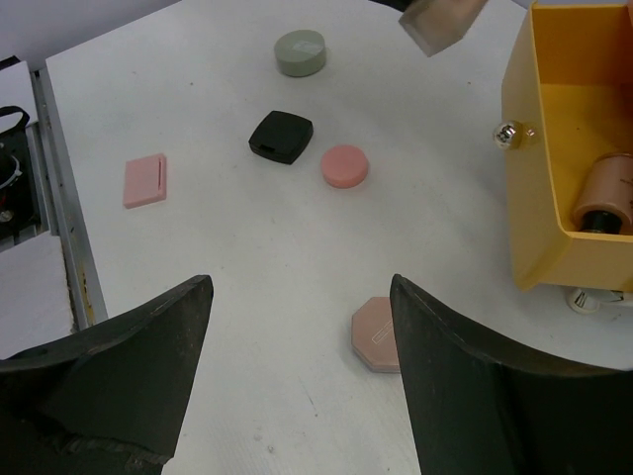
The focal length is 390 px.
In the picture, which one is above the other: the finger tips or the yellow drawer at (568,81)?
In the picture, the yellow drawer at (568,81) is above the finger tips.
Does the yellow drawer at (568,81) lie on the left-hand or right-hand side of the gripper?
Looks like right.
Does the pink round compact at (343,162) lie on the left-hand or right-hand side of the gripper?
Looks like right.
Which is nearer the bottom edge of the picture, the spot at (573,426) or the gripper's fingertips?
The spot at (573,426) is closer to the bottom edge than the gripper's fingertips.
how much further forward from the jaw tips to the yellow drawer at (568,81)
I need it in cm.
About 26.0 cm.
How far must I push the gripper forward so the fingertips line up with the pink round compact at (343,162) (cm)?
28.3 cm from the fingertips.
